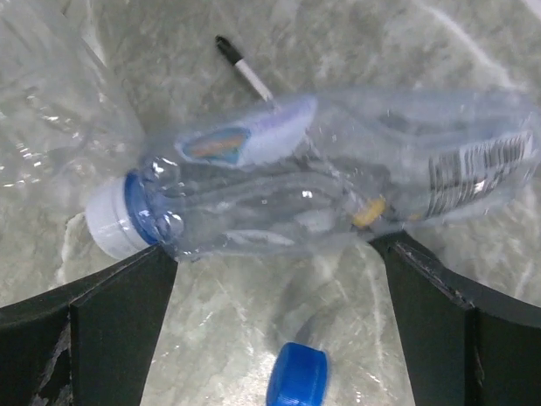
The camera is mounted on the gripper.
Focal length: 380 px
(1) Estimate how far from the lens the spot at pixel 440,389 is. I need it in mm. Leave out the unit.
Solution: 92
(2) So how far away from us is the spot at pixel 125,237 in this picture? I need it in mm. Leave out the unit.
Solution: 142
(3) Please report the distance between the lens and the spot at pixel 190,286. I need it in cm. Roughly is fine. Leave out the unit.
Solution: 18
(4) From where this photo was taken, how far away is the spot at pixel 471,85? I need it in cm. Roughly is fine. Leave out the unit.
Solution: 17
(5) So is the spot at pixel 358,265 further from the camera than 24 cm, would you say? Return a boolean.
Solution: false
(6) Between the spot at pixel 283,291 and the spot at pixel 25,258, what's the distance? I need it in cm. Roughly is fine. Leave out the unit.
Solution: 12
